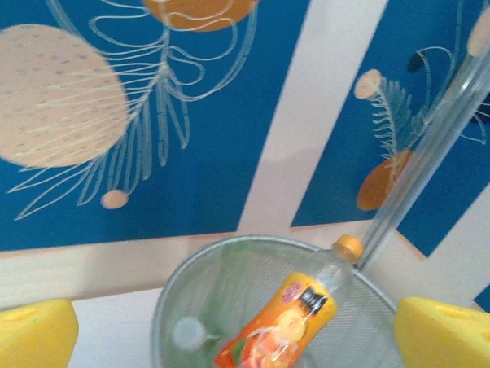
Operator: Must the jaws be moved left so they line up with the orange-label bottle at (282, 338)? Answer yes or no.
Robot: No.
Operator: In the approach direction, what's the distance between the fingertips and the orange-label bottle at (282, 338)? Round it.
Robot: I'd say 14 cm.
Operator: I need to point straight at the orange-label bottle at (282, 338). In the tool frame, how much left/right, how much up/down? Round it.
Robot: Go 5 cm to the right and 18 cm down.
